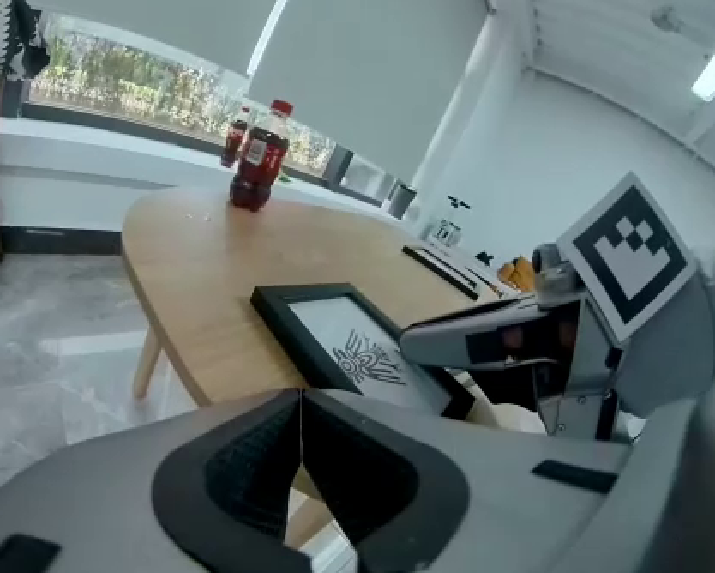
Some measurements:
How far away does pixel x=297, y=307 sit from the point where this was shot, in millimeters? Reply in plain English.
The z-distance from the camera to pixel x=297, y=307 is 186 millimeters.
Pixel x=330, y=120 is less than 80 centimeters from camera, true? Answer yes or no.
no
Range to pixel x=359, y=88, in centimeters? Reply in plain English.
The camera sees pixel x=359, y=88 at a depth of 126 centimeters.
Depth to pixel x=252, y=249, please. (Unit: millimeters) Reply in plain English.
Pixel x=252, y=249 appears at a camera distance of 248 millimeters.
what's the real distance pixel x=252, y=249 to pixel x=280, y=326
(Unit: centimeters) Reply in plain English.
Taking depth into account, pixel x=252, y=249 and pixel x=280, y=326 are 12 centimeters apart.
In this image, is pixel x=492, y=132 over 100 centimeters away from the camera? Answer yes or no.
yes
